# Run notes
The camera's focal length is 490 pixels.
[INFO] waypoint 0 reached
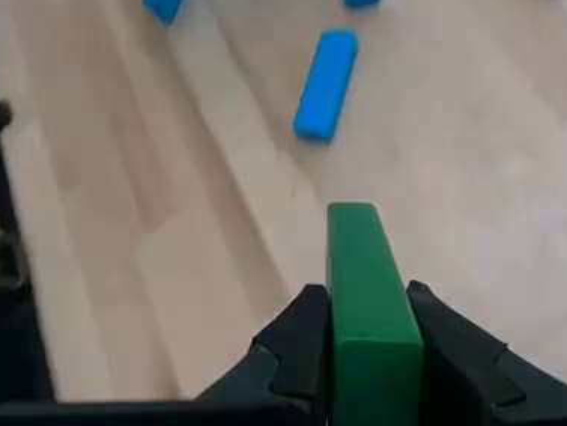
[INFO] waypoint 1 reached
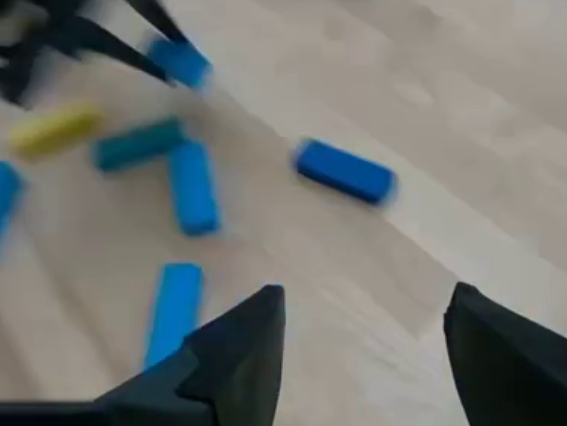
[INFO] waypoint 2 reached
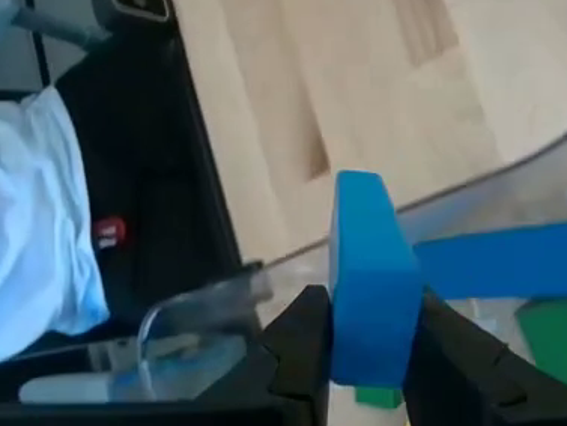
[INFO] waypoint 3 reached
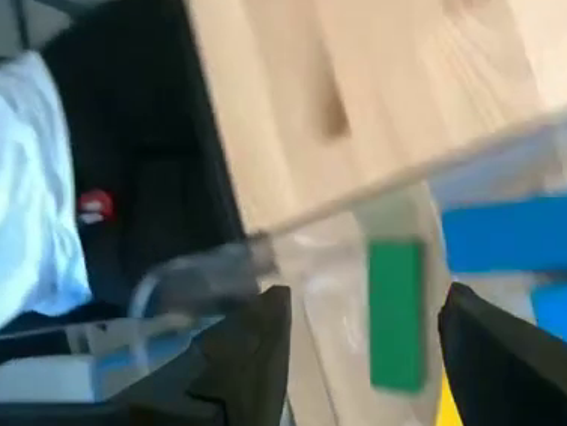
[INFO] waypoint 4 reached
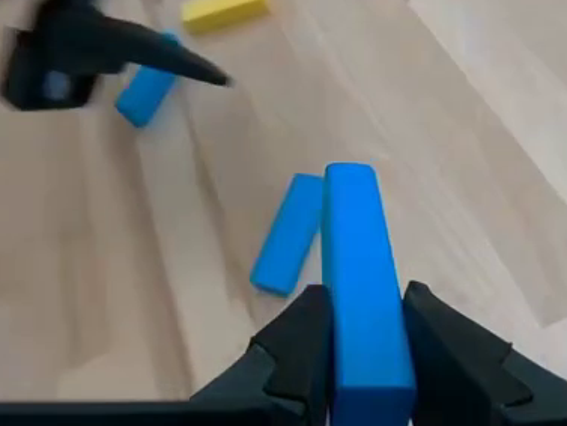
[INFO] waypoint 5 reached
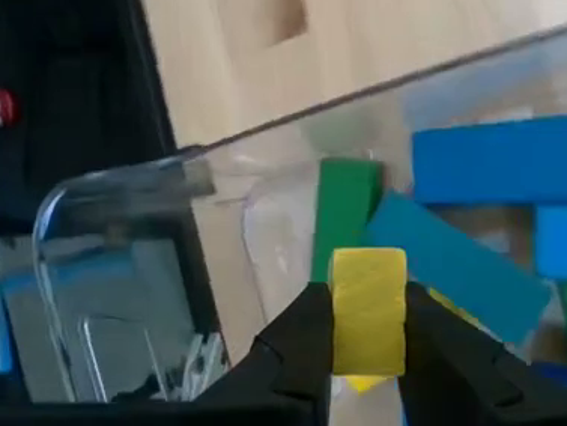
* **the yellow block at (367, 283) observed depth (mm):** 93
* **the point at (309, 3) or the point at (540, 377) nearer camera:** point at (540, 377)
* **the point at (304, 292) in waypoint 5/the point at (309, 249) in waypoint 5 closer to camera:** point at (304, 292) in waypoint 5
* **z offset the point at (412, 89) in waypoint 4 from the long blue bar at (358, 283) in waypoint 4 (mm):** 227
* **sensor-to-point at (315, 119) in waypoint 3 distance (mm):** 280
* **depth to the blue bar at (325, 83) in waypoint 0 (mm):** 320
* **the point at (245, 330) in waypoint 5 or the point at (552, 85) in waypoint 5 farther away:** point at (245, 330) in waypoint 5
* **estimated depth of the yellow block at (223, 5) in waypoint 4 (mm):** 409
